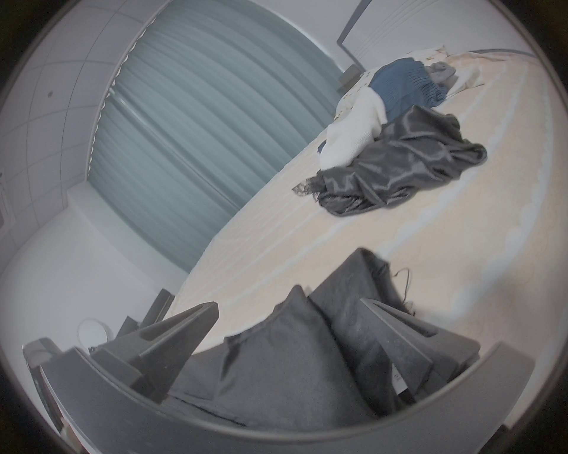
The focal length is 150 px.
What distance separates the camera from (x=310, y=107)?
118.3cm

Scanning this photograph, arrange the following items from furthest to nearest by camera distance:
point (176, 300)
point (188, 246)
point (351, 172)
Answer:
point (188, 246)
point (176, 300)
point (351, 172)

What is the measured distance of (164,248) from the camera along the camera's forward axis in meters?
2.03

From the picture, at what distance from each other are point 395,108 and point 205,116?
1.63m

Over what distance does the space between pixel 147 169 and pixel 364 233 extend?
88.90 inches

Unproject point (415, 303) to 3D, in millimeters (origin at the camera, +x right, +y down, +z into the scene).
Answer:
(93, 54, 81)

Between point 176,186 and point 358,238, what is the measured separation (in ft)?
6.55

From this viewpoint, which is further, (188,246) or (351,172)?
(188,246)

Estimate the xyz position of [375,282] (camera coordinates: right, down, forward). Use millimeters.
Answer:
(74, 45, 109)

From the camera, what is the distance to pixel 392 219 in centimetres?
14.4

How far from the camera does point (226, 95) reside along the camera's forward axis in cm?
109.9

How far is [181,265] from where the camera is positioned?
223.4cm

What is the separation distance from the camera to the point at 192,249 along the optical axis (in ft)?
6.70

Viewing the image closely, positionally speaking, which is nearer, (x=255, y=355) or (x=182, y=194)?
(x=255, y=355)

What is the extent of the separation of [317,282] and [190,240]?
225.4 cm

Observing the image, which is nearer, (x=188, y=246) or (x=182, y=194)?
(x=182, y=194)

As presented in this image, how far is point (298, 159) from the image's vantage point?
88.6cm

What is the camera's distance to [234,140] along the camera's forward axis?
1333mm

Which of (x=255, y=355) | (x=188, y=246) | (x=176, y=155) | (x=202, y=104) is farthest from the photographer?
(x=188, y=246)

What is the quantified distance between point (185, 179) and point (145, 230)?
47.38 inches

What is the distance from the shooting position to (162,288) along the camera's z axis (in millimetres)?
1855

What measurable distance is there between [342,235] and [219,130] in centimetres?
160.1

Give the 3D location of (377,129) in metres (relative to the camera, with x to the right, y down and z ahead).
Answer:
(0.141, -0.147, 0.186)
